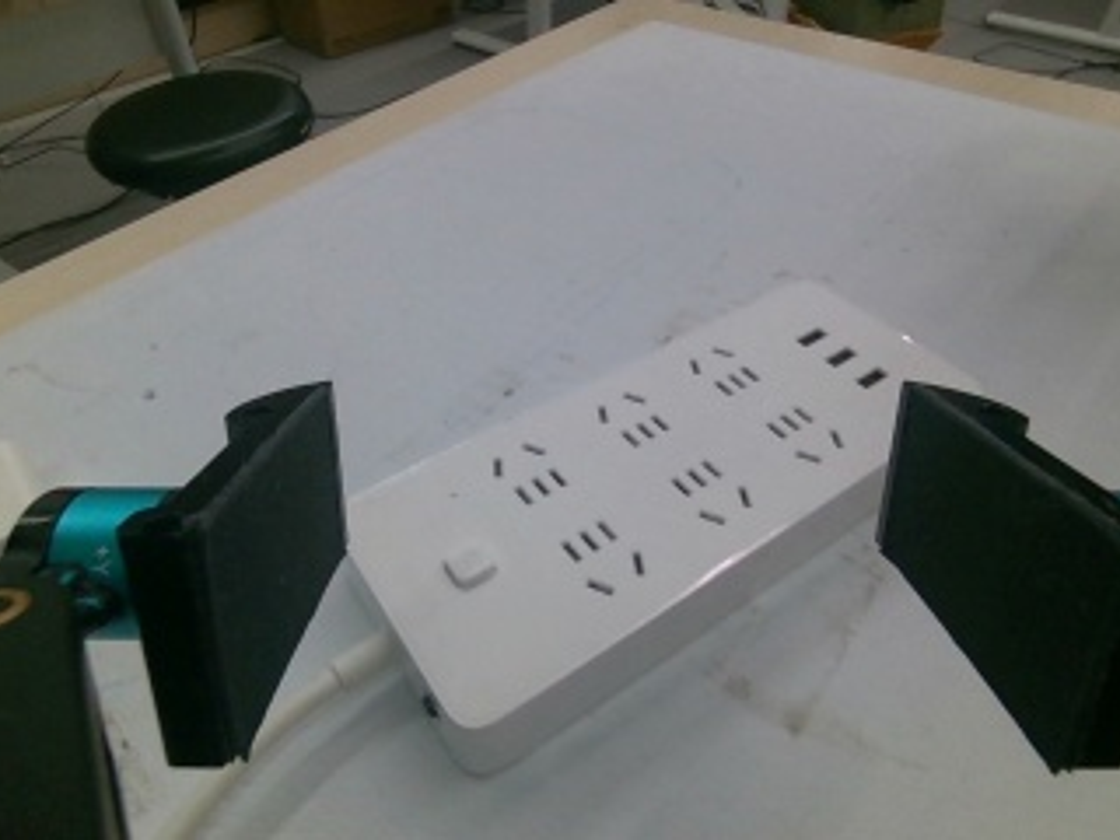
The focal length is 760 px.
Set the gripper width for the power strip located at (558, 551): how wide is it in millimeters? No need to be exact. -> roughly 88mm
